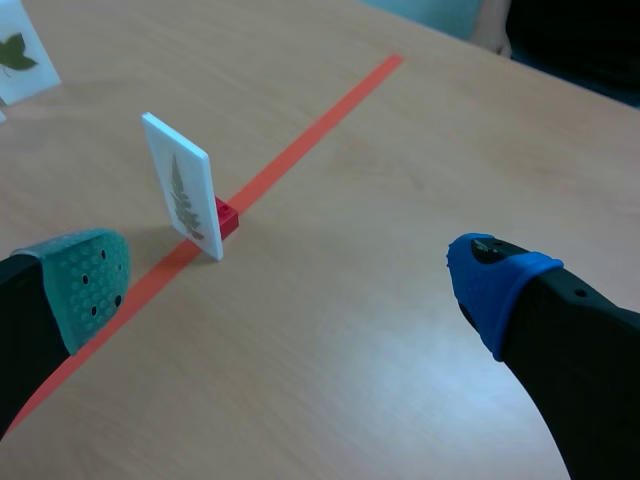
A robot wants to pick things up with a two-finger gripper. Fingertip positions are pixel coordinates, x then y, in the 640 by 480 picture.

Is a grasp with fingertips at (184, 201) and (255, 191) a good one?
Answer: No

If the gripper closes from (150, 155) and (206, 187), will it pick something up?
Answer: No

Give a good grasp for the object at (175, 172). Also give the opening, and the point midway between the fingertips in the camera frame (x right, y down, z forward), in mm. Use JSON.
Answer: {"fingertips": [[141, 142], [223, 198]], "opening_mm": 85, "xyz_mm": [-103, -49, 277]}

